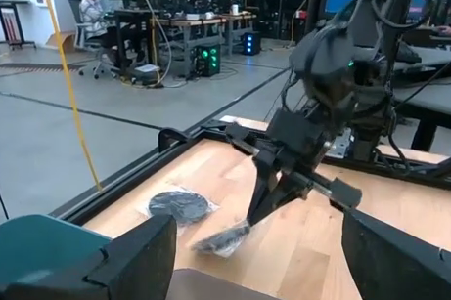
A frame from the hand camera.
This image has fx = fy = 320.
Query: fingertips to the teal bin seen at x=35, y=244, full move in tool frame pls
In m, please. Roughly is fine. Positive means right and up and forward.
Result: (-0.24, -0.16, +0.22)
